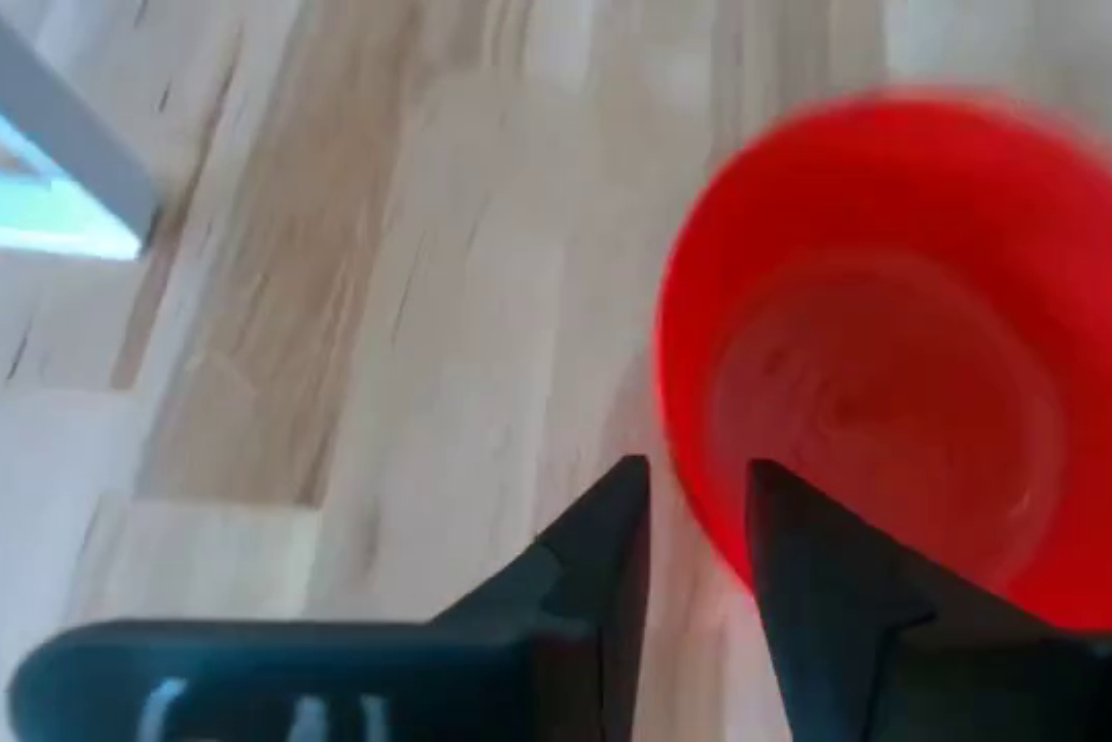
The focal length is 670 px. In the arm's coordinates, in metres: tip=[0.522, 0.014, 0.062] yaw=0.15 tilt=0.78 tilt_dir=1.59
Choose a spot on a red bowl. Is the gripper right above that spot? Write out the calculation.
Red bowl: at (954, 326)
Going straight down, the gripper lands at: (683, 529)
Error right in the picture ≈ 0.053 m
Error up in the picture ≈ 0.037 m
Picture right, in the arm's axes = (cos(yaw), sin(yaw)) = (cos(0.15), sin(0.15)) = (0.989, 0.149)
Picture up, in the arm's axes = (-sin(yaw), cos(yaw)) = (-0.149, 0.989)
Move = error right × picture right + error up × picture up = 0.053 × (0.989, 0.149) + 0.037 × (-0.149, 0.989) = (0.047, 0.044) m
Target = tip + move = (0.522, 0.014) + (0.047, 0.044) = (0.569, 0.058) m
Length of the move = √(0.047² + 0.044²) = 0.064 m
Lined up (within 0.02 m)? 0.064 ≥ 0.02, so no
